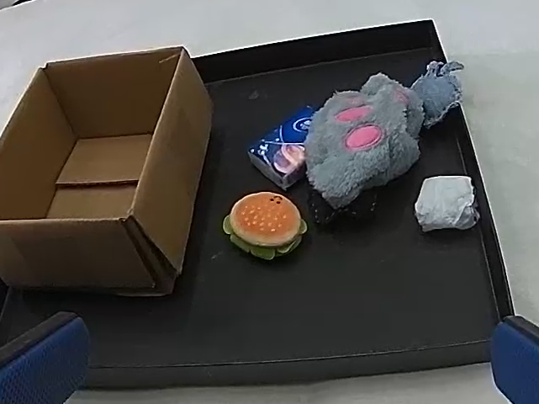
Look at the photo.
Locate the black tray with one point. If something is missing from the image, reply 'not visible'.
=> [355, 311]
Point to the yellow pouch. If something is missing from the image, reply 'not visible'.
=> not visible
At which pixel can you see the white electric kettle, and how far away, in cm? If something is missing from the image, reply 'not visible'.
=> not visible
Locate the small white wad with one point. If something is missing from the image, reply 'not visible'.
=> [446, 204]
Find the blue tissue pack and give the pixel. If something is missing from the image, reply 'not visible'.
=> [279, 147]
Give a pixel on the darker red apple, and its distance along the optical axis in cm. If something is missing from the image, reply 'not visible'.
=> not visible
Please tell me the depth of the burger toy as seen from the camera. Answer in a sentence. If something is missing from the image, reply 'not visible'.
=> The estimated depth of the burger toy from the camera is 48 centimeters.
